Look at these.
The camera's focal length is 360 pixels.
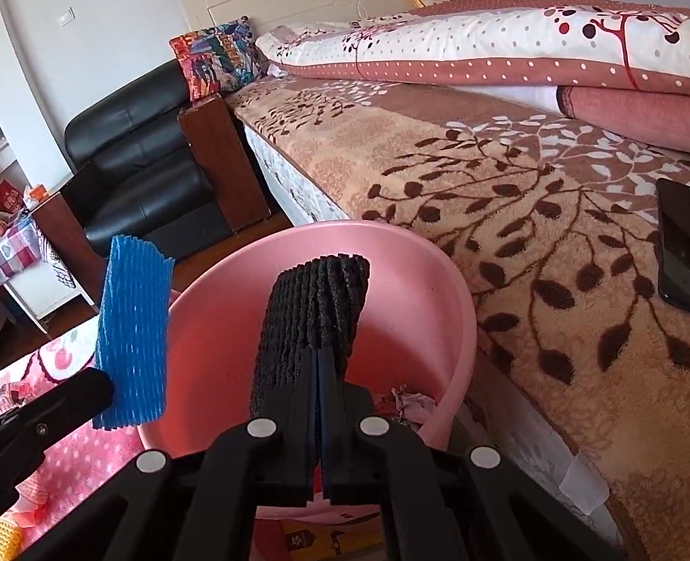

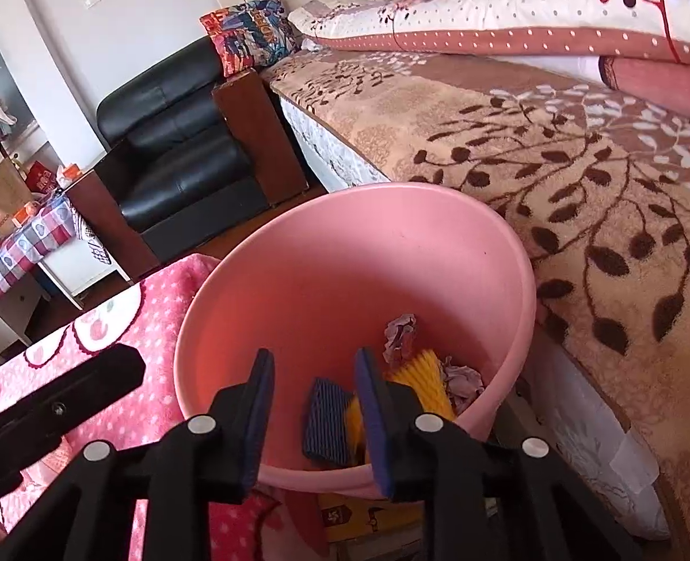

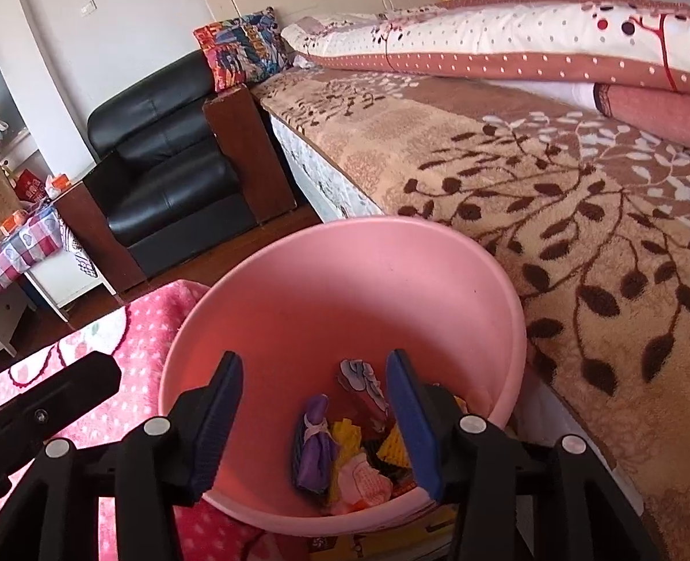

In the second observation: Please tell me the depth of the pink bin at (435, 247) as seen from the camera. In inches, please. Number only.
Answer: 10.7
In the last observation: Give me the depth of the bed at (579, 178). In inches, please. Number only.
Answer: 9.6
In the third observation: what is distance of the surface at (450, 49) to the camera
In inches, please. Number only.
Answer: 18.6
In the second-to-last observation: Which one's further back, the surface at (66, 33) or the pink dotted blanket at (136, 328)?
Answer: surface at (66, 33)
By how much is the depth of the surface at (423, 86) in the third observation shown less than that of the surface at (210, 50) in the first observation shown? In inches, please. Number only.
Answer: 29.1
